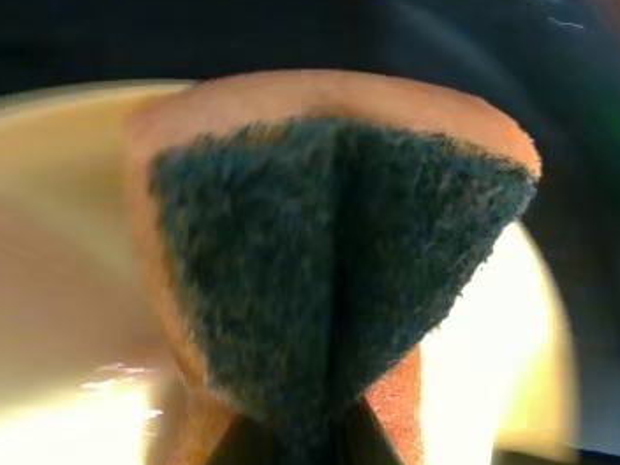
The picture puts the spot at pixel <346, 245> at a depth of 8 centimetres.
The distance from the camera to the spot at pixel <59, 390> is 10 centimetres.
The picture puts the spot at pixel <117, 106> at a depth of 9 centimetres.
The spot at pixel <117, 106> and the spot at pixel <166, 455> are 6 centimetres apart.
The depth of the spot at pixel <166, 455> is 10 centimetres.
The depth at the spot at pixel <110, 147> is 9 centimetres.
The spot at pixel <29, 159> has a depth from the camera of 9 centimetres.
Between the spot at pixel <59, 390> and the spot at pixel <29, 159>, the distance is 4 centimetres.
